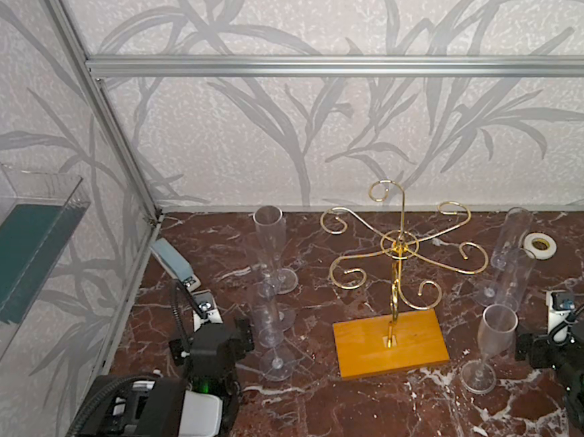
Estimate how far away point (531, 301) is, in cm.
106.8
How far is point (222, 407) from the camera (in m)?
0.708
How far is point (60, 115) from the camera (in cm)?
92.4
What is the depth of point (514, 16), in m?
0.918
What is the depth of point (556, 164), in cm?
119.6
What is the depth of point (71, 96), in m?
0.951
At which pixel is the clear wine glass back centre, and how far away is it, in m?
(271, 316), 0.840 m
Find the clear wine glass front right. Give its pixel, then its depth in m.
(512, 266), 0.976 m
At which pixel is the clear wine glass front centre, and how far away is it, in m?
(513, 256), 1.022 m
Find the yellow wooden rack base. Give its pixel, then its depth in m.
(365, 347), 0.977 m
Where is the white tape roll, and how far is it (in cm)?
(546, 254), 115.1 cm
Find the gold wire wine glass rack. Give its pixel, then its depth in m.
(345, 275), 1.108 m
